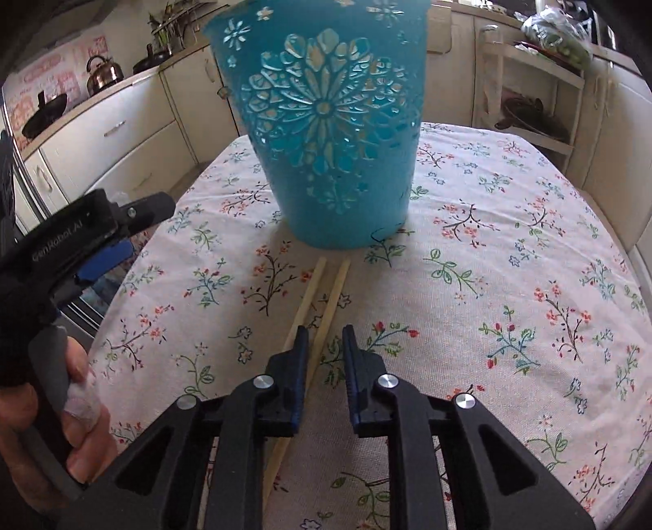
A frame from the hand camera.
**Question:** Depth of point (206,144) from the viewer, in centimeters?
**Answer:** Around 116.6 centimeters.

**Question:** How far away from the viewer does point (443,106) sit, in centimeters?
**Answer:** Around 75.1 centimeters.

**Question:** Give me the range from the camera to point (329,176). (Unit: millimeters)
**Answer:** Around 123 millimeters.

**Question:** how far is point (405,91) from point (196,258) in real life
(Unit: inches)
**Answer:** Around 7.5 inches.

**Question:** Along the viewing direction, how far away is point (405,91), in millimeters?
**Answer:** Around 92 millimeters.

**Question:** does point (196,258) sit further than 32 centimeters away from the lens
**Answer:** No.

